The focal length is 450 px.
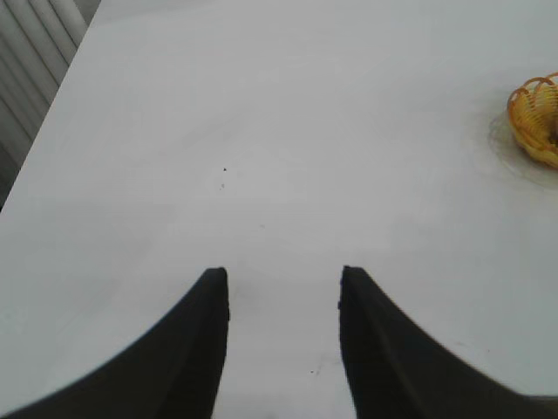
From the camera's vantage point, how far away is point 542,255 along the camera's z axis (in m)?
0.38

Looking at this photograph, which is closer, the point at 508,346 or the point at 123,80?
the point at 508,346

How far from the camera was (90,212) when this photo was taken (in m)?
0.43

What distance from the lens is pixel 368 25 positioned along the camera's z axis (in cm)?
59.2

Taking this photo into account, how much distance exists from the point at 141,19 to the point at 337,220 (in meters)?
0.41

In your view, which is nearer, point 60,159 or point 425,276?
point 425,276

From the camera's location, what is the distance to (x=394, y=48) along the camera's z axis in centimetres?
56.2

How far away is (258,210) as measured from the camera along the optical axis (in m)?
0.42

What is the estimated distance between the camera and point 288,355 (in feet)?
1.10

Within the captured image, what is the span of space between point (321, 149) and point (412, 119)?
0.355ft

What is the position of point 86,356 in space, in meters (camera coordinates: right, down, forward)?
(-0.151, 0.121, 0.347)

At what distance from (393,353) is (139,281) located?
0.34 meters

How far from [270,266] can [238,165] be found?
4.82 inches

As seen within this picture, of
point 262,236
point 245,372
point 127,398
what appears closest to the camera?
point 127,398

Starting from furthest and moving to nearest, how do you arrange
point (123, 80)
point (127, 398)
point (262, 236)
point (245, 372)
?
point (123, 80), point (262, 236), point (245, 372), point (127, 398)

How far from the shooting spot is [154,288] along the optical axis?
0.38 m

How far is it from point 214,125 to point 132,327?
0.23 m

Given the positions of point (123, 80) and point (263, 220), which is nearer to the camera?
point (263, 220)

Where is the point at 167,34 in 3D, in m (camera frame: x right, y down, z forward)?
(-0.152, -0.213, 0.591)

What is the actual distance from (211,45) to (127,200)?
24.7 centimetres

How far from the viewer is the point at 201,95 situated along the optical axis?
52.1cm

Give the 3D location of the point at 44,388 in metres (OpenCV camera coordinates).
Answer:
(-0.177, 0.141, 0.335)

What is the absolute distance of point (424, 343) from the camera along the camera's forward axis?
8.4 centimetres
